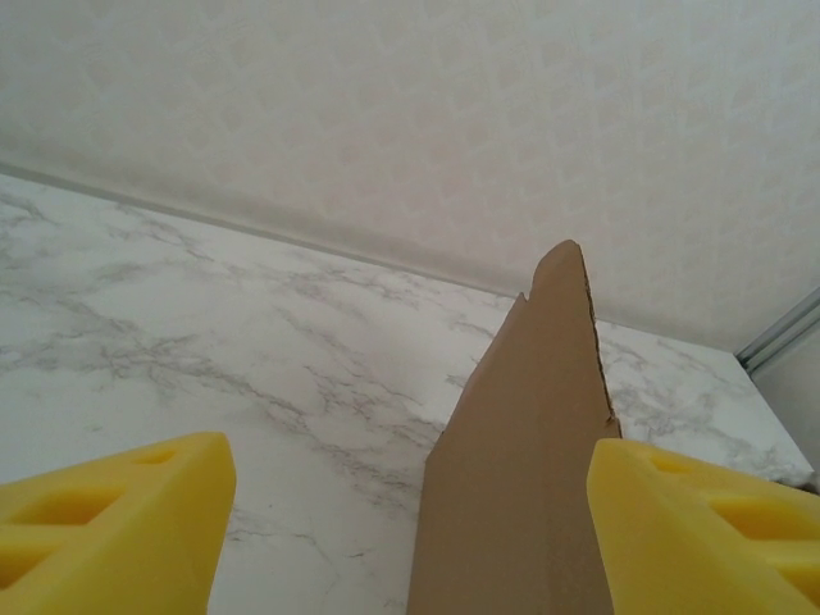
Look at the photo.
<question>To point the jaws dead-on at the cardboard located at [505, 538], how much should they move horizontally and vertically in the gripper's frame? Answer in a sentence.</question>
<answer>Aligning the claw with the cardboard located at [505, 538] in the gripper's frame takes 45 millimeters to the right and 145 millimeters down.</answer>
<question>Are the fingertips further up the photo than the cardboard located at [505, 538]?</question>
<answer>Yes.</answer>
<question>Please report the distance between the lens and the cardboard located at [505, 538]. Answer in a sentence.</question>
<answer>From the lens, the cardboard is about 242 millimeters away.</answer>
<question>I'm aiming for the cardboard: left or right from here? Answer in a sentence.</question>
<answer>The side of the gripper that the cardboard is on is the right.</answer>
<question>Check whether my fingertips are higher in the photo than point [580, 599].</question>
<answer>Yes.</answer>
